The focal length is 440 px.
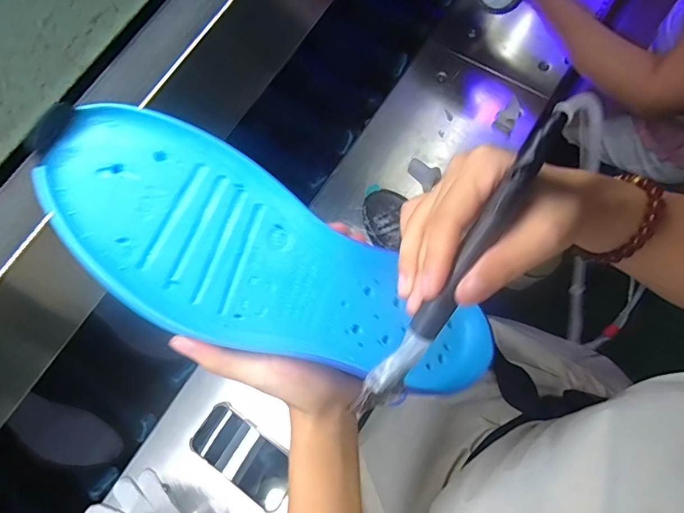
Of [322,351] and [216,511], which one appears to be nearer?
[322,351]

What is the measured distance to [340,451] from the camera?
27.5cm

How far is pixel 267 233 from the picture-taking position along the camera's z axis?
26.3 centimetres

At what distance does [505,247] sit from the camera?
8.44 inches

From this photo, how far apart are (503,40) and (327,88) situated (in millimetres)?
334

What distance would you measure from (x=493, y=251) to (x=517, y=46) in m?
0.740

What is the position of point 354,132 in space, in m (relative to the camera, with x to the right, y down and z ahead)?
(0.023, -0.234, 0.832)

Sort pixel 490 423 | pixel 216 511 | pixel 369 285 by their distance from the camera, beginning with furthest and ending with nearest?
pixel 216 511 → pixel 490 423 → pixel 369 285

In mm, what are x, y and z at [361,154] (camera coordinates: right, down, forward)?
(32, -169, 733)

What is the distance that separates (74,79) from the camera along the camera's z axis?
0.995ft

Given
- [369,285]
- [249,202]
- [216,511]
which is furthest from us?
[216,511]

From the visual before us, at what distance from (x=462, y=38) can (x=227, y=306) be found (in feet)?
2.678

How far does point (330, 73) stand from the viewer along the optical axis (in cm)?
83.1

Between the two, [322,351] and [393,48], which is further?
[393,48]

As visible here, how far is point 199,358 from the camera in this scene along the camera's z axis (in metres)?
0.243

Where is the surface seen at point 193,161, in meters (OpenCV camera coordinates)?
(-0.082, -0.052, 0.243)

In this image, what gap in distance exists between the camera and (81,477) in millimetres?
629

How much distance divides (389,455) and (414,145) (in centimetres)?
47.8

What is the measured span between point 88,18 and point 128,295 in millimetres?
226

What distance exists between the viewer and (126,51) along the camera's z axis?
0.304 metres

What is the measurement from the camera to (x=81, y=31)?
31.2cm

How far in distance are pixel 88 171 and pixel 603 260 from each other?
30.5 centimetres

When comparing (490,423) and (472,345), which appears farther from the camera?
(490,423)
